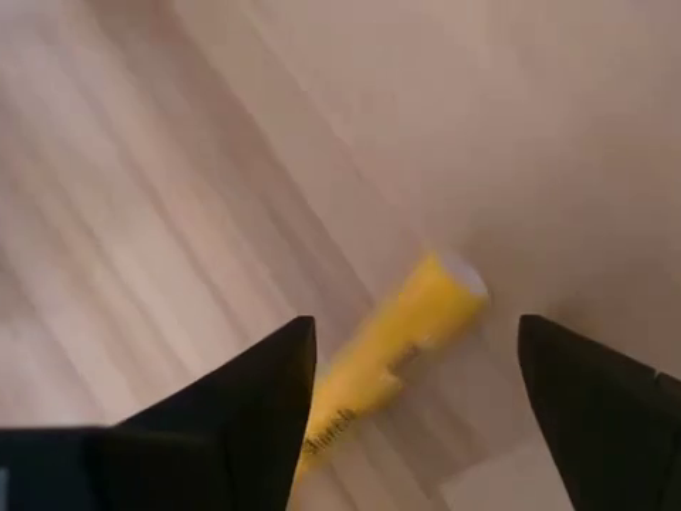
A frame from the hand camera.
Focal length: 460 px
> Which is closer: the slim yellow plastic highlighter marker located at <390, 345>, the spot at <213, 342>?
The slim yellow plastic highlighter marker located at <390, 345>
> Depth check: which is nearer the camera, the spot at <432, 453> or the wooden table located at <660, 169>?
The wooden table located at <660, 169>
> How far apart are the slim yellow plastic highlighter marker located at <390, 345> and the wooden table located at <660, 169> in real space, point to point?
77 millimetres
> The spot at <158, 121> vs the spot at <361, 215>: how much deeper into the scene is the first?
37 millimetres
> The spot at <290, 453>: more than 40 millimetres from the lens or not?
Yes
